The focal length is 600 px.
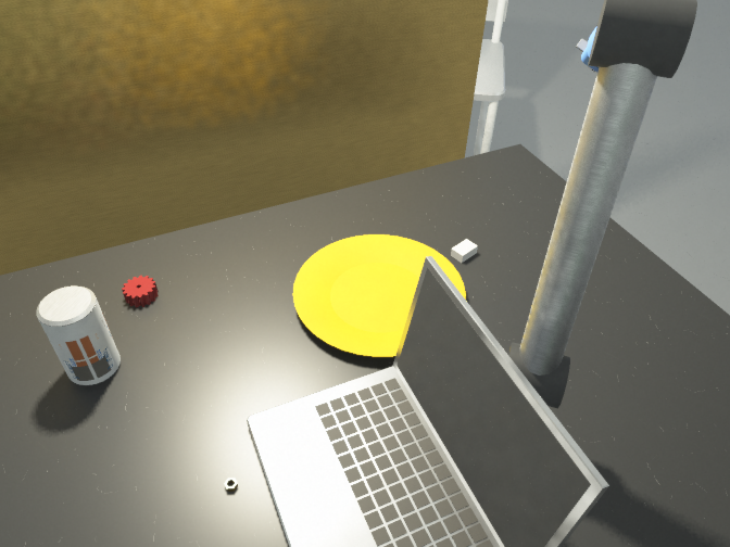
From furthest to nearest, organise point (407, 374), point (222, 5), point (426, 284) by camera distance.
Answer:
1. point (222, 5)
2. point (407, 374)
3. point (426, 284)

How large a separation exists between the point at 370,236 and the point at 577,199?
487 mm

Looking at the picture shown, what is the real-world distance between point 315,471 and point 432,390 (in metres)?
0.164

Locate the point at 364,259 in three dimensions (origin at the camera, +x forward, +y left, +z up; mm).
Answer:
(958, 1, 22)

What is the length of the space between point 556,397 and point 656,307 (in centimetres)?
36.4

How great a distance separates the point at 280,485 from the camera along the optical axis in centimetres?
67.2

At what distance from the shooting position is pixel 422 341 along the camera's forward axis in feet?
2.349

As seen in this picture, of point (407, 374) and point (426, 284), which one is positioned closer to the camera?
point (426, 284)

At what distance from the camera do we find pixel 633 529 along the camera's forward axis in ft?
2.141

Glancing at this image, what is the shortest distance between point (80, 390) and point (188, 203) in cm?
53.3

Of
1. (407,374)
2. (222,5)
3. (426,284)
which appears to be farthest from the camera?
(222,5)

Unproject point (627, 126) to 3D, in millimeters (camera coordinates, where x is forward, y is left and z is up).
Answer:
(488, -215, 120)

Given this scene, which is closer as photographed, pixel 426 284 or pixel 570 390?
pixel 426 284

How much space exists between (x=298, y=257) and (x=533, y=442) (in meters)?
0.525

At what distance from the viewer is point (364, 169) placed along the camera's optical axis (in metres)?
1.363

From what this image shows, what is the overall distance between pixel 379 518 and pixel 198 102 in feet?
2.612

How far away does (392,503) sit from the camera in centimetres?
65.8

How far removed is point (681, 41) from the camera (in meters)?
0.439

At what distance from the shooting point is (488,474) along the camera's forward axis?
62.6 centimetres

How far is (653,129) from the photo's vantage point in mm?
2575

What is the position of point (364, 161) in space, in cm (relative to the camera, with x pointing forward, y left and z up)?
(134.7, 0.1, 25.2)

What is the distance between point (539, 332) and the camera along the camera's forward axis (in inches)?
24.07
